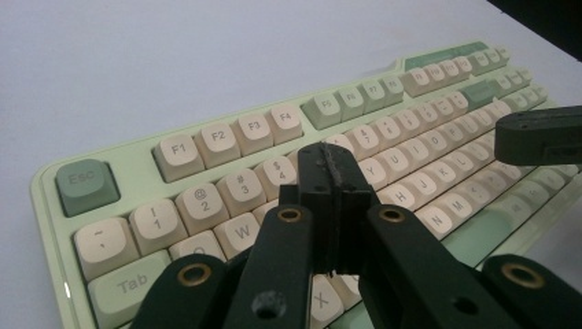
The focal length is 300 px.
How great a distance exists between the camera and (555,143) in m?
0.14

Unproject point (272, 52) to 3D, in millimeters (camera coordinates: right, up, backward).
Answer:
(-16, 96, -255)

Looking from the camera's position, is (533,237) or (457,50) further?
(457,50)

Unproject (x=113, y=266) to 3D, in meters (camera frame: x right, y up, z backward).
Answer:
(-0.063, -0.036, -0.105)

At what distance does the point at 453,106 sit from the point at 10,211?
0.26 m

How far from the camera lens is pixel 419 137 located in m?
0.18

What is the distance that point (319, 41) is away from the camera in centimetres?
28.2

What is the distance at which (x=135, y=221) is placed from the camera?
0.366 feet

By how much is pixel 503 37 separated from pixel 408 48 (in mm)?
178

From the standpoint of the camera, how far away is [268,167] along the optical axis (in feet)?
0.46

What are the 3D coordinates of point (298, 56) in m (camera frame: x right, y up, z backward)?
(0.006, 0.094, -0.260)

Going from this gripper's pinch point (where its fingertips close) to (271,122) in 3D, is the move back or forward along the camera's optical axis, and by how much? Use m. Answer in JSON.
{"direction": "forward", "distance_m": 0.044}

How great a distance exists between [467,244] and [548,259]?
0.278ft

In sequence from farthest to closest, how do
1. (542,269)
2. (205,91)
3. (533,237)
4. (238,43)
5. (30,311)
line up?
(238,43)
(205,91)
(533,237)
(30,311)
(542,269)

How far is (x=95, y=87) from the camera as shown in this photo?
7.54 inches

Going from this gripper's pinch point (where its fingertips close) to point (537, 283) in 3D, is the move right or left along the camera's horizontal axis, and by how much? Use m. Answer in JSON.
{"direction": "right", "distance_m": 0.036}

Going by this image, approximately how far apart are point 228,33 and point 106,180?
0.19m

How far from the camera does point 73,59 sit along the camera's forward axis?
201mm

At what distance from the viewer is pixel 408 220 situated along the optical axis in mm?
72

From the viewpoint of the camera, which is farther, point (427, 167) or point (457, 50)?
point (457, 50)

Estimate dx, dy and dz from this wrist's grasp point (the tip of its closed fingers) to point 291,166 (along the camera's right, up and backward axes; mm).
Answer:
(-10, 1, -32)

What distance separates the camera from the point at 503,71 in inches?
10.14

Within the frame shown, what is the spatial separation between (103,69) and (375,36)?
0.832ft

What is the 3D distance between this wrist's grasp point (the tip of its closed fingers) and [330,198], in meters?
0.04

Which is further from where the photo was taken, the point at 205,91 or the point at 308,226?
the point at 205,91

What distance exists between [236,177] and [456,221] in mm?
114

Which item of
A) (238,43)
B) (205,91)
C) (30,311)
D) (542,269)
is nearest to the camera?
(542,269)
